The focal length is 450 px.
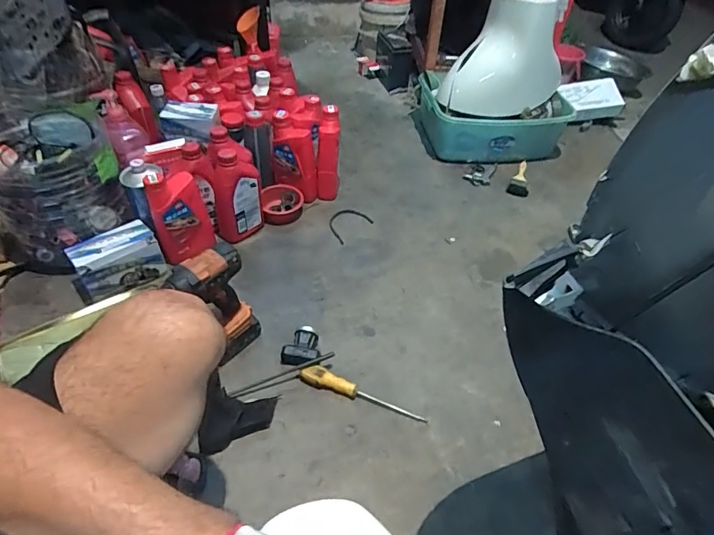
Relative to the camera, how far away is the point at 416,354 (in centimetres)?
93.8

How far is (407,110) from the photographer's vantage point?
1.68 m

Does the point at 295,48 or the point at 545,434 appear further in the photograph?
the point at 295,48

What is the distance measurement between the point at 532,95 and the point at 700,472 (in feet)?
4.50

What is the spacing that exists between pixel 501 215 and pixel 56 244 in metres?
1.13

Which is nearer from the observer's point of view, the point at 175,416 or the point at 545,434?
the point at 175,416

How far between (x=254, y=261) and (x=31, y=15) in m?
0.75

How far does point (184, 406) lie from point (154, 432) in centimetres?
3.4

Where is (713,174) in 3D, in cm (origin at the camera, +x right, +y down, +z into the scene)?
(24.8, -6.5, 30.9)

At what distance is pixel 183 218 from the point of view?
1023mm

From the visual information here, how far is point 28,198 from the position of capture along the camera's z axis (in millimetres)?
915

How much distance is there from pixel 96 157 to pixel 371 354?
70.5 centimetres

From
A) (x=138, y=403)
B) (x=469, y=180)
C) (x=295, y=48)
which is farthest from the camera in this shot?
(x=295, y=48)

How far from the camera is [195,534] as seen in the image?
0.28 meters

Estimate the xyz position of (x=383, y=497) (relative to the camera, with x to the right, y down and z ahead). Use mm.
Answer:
(44, 381, 742)

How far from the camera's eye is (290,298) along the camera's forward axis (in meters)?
1.02

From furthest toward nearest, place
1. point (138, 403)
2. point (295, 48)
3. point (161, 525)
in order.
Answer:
point (295, 48), point (138, 403), point (161, 525)

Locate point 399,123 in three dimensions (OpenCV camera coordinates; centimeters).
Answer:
(15.5, -51.8, 161.0)

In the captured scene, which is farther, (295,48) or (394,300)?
(295,48)

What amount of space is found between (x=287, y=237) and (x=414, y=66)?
0.95 meters

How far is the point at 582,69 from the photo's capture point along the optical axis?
1.86 m

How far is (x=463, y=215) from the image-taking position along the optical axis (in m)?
1.30

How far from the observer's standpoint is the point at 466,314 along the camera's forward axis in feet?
3.28
